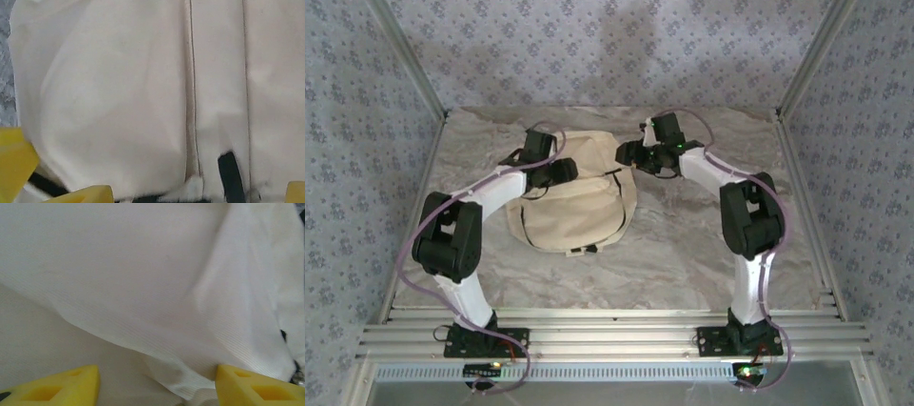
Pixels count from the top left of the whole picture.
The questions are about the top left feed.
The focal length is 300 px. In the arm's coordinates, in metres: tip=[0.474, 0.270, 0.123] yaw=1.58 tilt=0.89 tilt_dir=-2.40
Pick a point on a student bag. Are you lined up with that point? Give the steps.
Student bag: at (142, 54)
Where the gripper would land if lowered vertically: (287, 175)
Gap right in the picture ≈ -0.076 m
Gap up in the picture ≈ 0.071 m
Picture right, in the arm's axes = (cos(yaw), sin(yaw)) = (cos(1.58), sin(1.58)) = (-0.009, 1.000)
Picture up, in the arm's axes = (-sin(yaw), cos(yaw)) = (-1.000, -0.009)
Move = gap right × picture right + gap up × picture up = -0.076 × (-0.009, 1.000) + 0.071 × (-1.000, -0.009) = (-0.070, -0.077) m
New position = tip + move = (0.474, 0.270) + (-0.070, -0.077) = (0.404, 0.193) m
Distance to move = √((-0.070)² + (-0.077)²) = 0.104 m
Lined up (within 0.02 m)? 0.104 ≥ 0.02, so no
